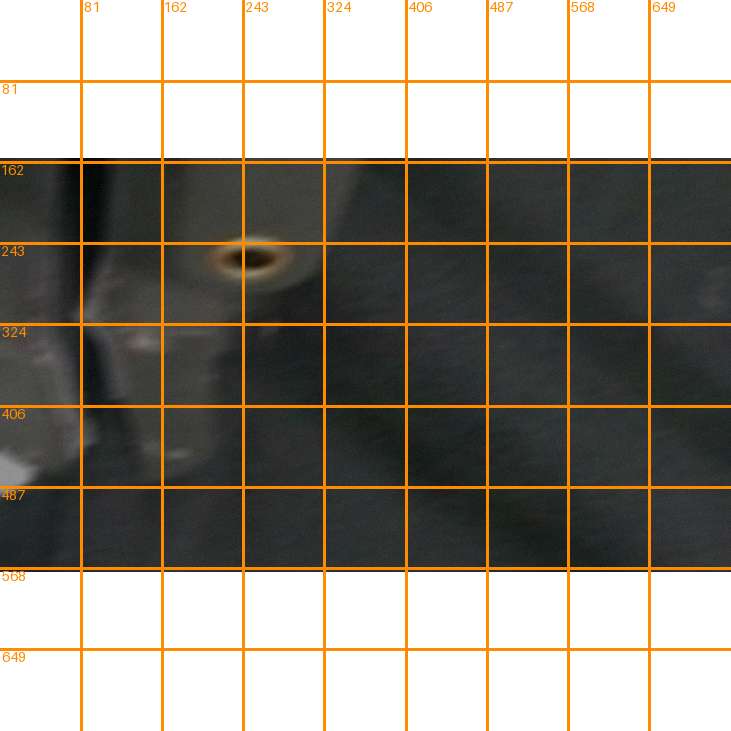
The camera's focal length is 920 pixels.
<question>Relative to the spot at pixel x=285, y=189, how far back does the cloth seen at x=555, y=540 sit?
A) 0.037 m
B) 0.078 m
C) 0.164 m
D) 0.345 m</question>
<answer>B</answer>
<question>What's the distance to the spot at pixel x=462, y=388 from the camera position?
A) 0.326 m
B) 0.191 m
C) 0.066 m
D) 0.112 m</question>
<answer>D</answer>
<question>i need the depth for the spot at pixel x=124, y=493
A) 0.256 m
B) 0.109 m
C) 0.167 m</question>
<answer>B</answer>
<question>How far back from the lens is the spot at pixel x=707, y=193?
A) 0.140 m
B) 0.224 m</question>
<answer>A</answer>
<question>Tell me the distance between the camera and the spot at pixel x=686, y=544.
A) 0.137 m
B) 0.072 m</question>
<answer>A</answer>
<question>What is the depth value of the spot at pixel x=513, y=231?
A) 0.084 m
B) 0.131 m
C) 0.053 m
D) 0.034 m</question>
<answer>B</answer>
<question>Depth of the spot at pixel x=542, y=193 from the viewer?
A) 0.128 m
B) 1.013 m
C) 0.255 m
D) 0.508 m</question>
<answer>A</answer>
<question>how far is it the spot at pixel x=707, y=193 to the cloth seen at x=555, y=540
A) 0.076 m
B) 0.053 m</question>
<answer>B</answer>
